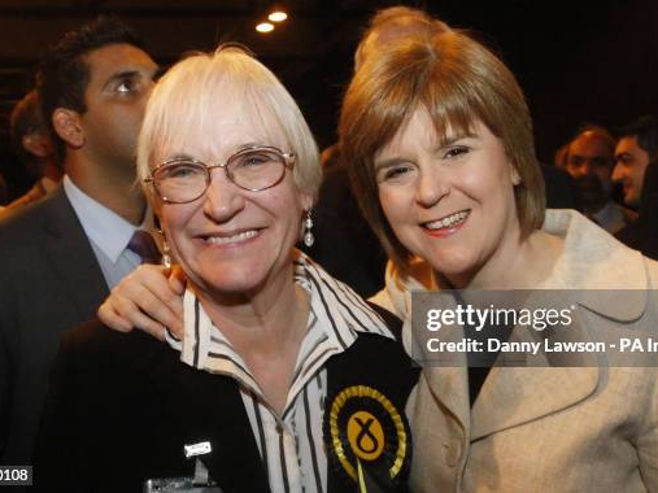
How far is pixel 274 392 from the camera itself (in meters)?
2.02

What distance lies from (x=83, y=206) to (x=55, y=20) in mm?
6455

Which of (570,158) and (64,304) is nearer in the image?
(64,304)

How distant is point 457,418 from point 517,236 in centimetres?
42

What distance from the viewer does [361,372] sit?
2.08m

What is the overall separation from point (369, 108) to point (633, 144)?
3.69m

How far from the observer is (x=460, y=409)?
196 cm

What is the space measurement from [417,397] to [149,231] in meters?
1.05

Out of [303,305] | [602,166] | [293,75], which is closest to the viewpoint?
[303,305]

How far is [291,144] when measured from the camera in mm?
2007

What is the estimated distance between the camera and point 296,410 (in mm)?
2013

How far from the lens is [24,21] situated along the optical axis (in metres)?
8.56

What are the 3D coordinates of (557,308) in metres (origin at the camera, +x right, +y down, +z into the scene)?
(0.46, 0.13, 1.94)

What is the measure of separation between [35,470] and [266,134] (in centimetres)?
82

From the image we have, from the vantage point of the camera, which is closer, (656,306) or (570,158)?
(656,306)

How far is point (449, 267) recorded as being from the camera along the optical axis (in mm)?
2021

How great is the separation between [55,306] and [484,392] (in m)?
1.07

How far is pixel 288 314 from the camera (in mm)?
2144

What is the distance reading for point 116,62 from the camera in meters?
3.06

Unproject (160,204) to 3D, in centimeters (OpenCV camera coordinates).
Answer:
(-35, -9, 198)

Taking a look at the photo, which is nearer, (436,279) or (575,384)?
(575,384)

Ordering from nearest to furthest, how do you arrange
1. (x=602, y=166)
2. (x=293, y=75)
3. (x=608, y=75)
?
(x=602, y=166)
(x=608, y=75)
(x=293, y=75)

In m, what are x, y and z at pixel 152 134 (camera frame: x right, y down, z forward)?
(-0.36, -0.23, 1.96)
